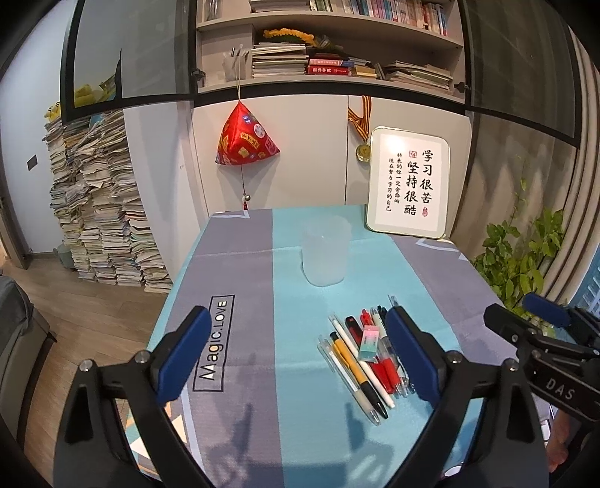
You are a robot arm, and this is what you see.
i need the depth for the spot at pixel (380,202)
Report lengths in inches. Roughly 19.0 in.
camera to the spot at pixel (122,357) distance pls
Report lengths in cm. Roughly 69.5 cm.
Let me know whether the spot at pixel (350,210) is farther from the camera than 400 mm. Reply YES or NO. YES.
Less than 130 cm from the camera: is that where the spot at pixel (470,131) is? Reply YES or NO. YES.
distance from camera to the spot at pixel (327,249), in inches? Roughly 12.8 in.
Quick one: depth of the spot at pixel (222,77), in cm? Roughly 62.0 cm.
